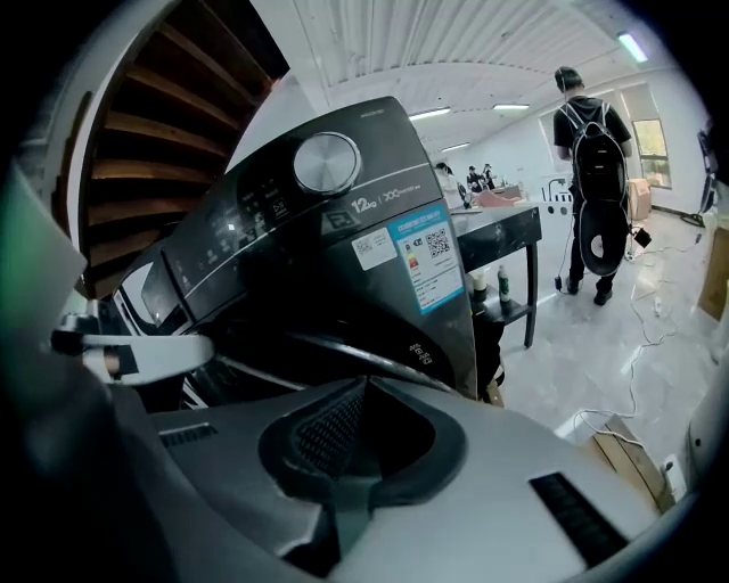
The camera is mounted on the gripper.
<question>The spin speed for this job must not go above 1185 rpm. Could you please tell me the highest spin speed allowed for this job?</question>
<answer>1185 rpm</answer>
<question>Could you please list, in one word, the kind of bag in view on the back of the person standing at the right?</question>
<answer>Backpack</answer>
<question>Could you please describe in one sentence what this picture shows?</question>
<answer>A dark washing machine stands close to the camera in a bright white room, with a staircase on the left and a person in dark clothes standing with their back to the camera on the right.</answer>
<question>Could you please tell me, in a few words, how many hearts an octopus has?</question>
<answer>Three hearts</answer>
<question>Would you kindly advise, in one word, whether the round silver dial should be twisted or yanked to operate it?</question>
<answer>Twisted</answer>
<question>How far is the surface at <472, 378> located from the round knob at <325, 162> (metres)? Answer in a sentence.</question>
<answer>It's about 0.39 m.</answer>
